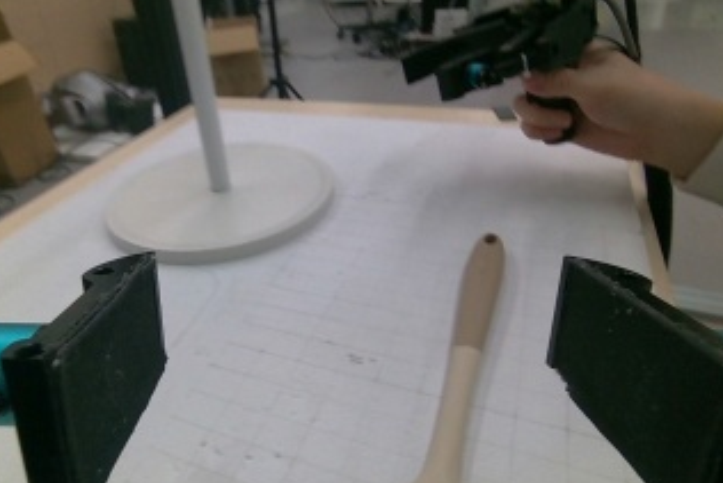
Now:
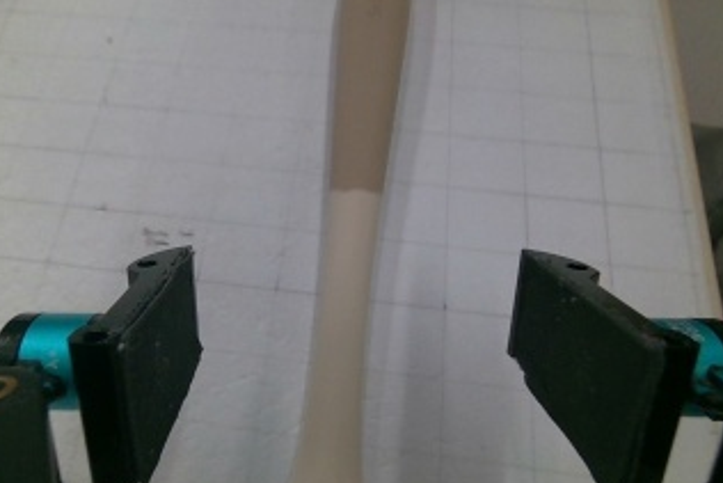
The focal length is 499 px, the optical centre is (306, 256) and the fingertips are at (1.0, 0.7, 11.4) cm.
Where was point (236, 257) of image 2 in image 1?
[398, 374]
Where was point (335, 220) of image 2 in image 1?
[453, 360]
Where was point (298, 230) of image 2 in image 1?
[433, 367]
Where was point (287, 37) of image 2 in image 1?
[434, 283]
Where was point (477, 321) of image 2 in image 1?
[537, 427]
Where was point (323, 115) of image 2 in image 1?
[451, 315]
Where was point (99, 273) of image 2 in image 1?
[324, 370]
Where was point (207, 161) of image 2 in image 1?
[386, 329]
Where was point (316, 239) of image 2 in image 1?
[443, 373]
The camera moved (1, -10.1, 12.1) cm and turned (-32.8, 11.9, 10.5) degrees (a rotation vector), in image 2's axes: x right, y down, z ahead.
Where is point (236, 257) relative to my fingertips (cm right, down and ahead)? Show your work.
Same point in image 1: (398, 374)
Lens distortion: small
With the camera's turn undone = (398, 374) rotated by (32.8, -11.9, -10.5) degrees = (285, 71)
Parallax in y = 71 - 257 = -186 px
Pixels from centre = 71 - 256 = -185 px
Depth = (focal length · move down - pixels from centre · move ahead) / parallax = (499 · (-10.1) - (-185) · 12.1) / (-186) = (-5039.9 - (-2238.5)) / (-186) = -2801.4 / (-186) = 15.1 cm
Right of the camera = (x - centre x) · depth / focal length = (236 - 306) · 15.1 / 499 = -2.1 cm
Down from the camera = (y - centre y) · depth / focal length = (257 - 256) · 15.1 / 499 = 0.0 cm
Offset = (right, down, depth) - fingertips = (-2.1, 0.0, 15.1) - (1.0, 0.7, 11.4) = (-3.1, -0.7, 3.7) cm
Between the fingers? no
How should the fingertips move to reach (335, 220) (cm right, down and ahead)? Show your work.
Same point in image 1: (453, 360)
Lens distortion: small
With the camera's turn undone = (453, 360) rotated by (32.8, -11.9, -10.5) degrees = (338, 46)
Parallax in y = 46 - 220 = -174 px
Pixels from centre = 46 - 256 = -210 px
Depth = (focal length · move down - pixels from centre · move ahead) / parallax = (499 · (-10.1) - (-210) · 12.1) / (-174) = (-5039.9 - (-2541)) / (-174) = -2498.9 / (-174) = 14.4 cm
Right of the camera = (x - centre x) · depth / focal length = (335 - 306) · 14.4 / 499 = 0.8 cm
Down from the camera = (y - centre y) · depth / focal length = (220 - 256) · 14.4 / 499 = -1.0 cm
Offset = (right, down, depth) - fingertips = (0.8, -1.0, 14.4) - (1.0, 0.7, 11.4) = (-0.2, -1.7, 3.0) cm
Between the fingers? no
